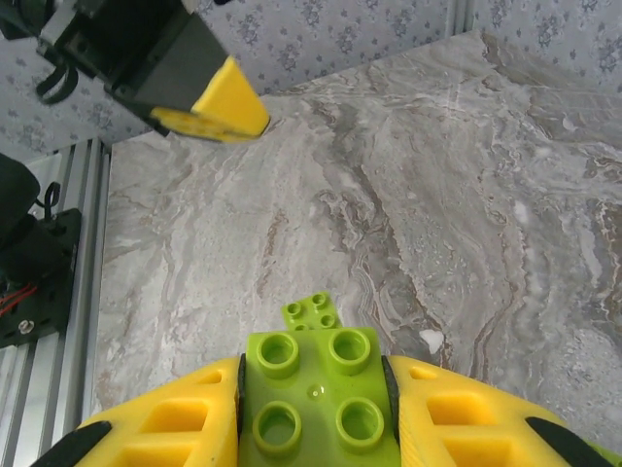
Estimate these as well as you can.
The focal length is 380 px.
**Question:** Taking 3.6 cm as the threshold, is the lime-green brick at pixel 313,394 beyond it from the camera?
**Answer:** yes

**Question:** which of the spot at pixel 463,126 and the spot at pixel 22,224 does the camera see from farther away
**Answer:** the spot at pixel 463,126

**Question:** how far away is the spot at pixel 439,46 from the camera in this shot
[cm]
**Answer:** 69.5 cm

**Question:** Range to the spot at pixel 582,18, in cm?
**Answer:** 53.6 cm

**Question:** Find the depth of the spot at pixel 389,421. [cm]
**Answer:** 7.4 cm

**Question:** From this vantage point, how far off is the spot at pixel 520,105, in cm?
**Answer:** 52.5 cm

